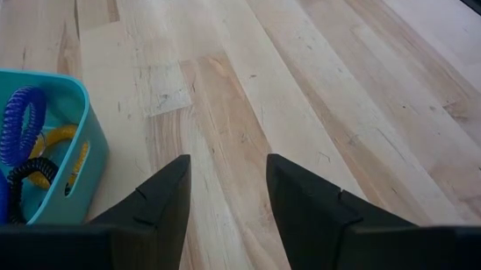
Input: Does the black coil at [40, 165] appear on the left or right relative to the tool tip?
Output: left
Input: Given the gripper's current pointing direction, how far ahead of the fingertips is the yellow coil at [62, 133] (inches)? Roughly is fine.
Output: 4 inches
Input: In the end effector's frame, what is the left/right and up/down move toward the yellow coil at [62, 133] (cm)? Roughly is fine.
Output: left: 12 centimeters, down: 3 centimeters
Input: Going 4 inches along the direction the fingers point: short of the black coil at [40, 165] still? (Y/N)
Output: N
